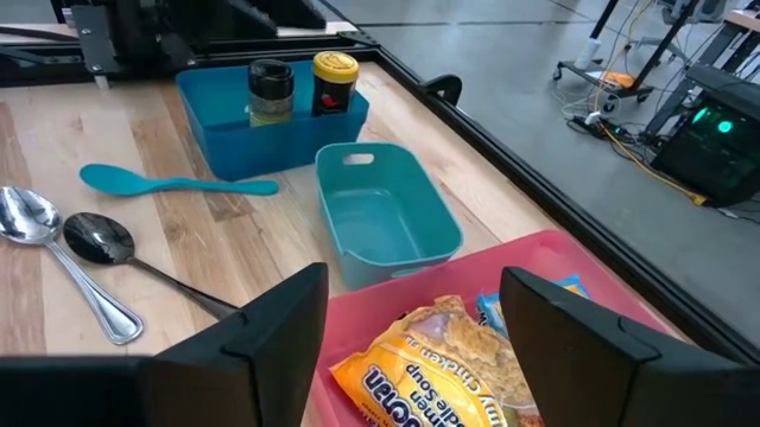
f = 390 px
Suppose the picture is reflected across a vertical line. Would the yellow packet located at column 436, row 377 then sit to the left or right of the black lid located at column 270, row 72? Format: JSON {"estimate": "left"}
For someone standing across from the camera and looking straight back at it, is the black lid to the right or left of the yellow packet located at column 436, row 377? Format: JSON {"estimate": "right"}
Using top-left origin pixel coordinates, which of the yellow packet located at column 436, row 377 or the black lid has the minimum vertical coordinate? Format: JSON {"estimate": "the black lid"}
